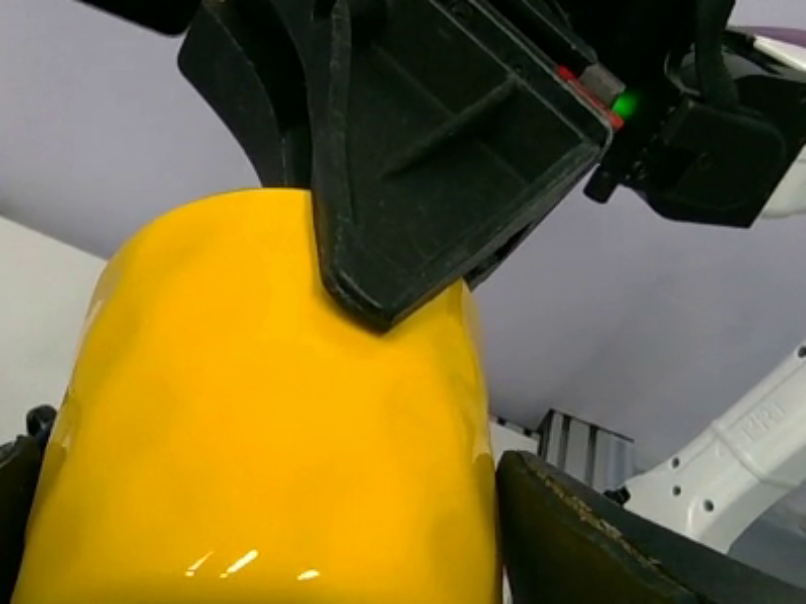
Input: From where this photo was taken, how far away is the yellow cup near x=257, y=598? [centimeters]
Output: about 9.9 cm
